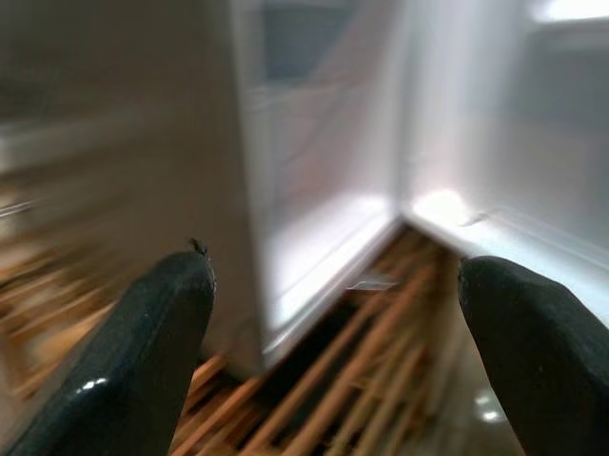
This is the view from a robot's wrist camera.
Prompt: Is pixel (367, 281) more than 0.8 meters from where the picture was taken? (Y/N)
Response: N.

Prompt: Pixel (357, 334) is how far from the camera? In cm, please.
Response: 44.0

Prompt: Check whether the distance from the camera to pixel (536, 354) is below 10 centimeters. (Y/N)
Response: Y.

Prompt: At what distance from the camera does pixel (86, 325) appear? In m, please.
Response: 0.445

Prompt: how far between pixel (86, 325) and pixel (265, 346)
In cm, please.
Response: 24.0

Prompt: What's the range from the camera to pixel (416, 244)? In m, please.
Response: 0.561

